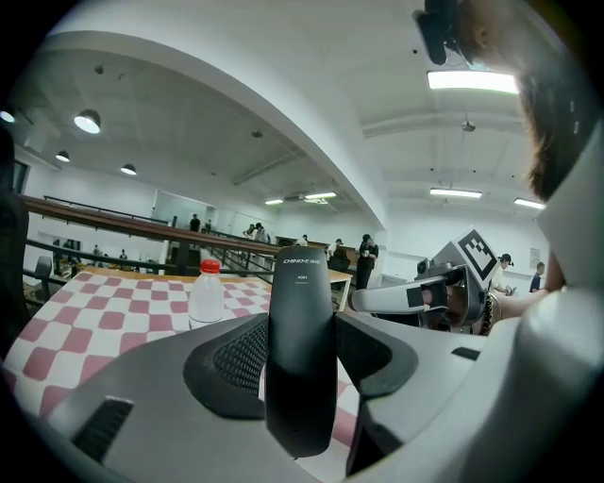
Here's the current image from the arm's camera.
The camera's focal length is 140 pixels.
Straight-line distance, the red cap @ x=209, y=267 to the spot at x=234, y=225? 5.96 metres.
Tell which is farther away: the red cap @ x=209, y=267 or the spot at x=234, y=225. The spot at x=234, y=225.
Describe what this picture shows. A fisheye view past a grey and black handheld device shows a checkered tabletop with a bottle on it, in a large white room with people in the background.
Depth of the spot @ x=300, y=349 from the viewer? 0.10 metres.
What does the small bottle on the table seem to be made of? It seems to be made of translucent plastic.
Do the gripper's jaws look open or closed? Unclear from this view
